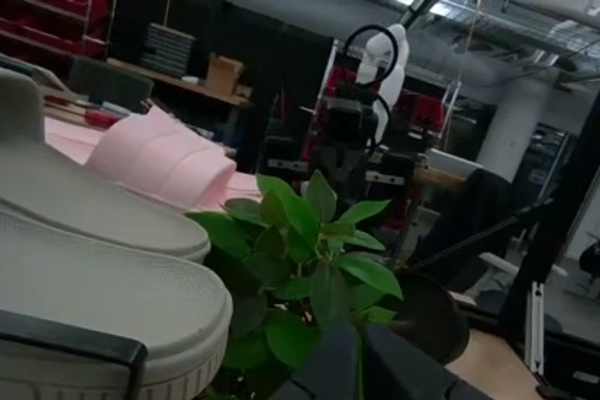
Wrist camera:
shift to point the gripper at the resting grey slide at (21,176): 17.2 centimetres to the left, then 1.5 centimetres up
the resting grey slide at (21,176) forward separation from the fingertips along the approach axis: 15.9 centimetres
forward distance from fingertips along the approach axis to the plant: 15.4 centimetres
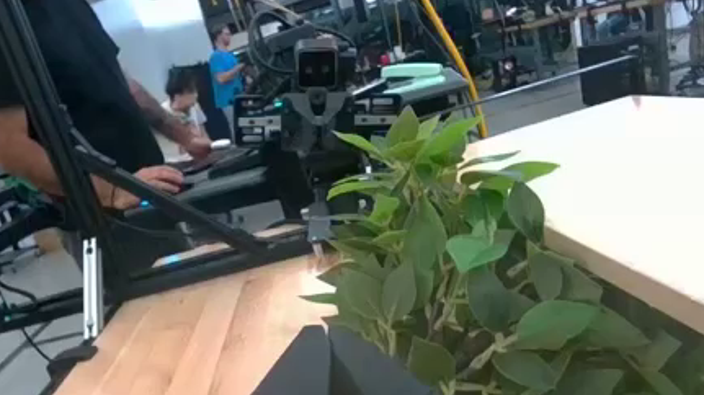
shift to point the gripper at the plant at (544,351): 10.4 centimetres to the right, then 6.5 centimetres down
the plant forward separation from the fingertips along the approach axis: 10.4 centimetres
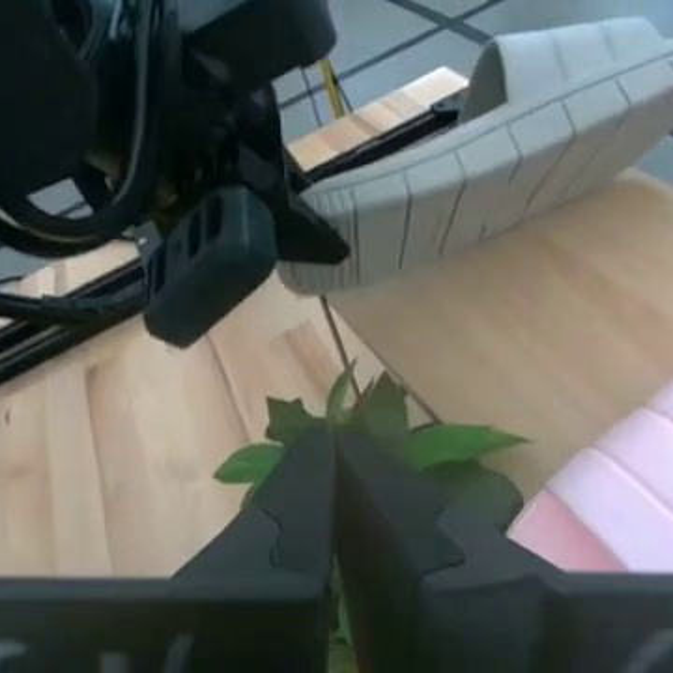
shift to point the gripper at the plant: 5.4 centimetres to the right, then 7.0 centimetres down
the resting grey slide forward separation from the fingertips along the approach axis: 20.3 centimetres
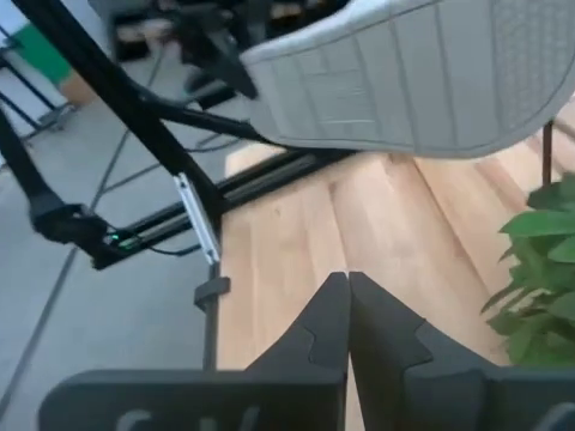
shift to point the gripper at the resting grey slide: 5.4 centimetres to the right, then 5.3 centimetres up
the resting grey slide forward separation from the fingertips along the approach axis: 12.8 centimetres
